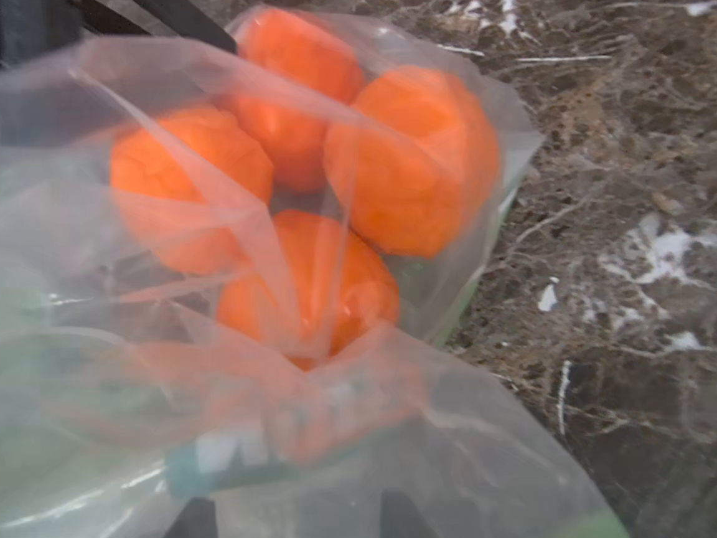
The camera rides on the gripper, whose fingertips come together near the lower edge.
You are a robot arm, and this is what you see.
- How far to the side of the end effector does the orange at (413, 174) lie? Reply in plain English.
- About 4.2 centimetres to the right, I think.
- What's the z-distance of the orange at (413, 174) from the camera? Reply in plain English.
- Approximately 15.6 centimetres.
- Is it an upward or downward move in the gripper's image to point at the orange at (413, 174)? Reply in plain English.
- Direction: up.
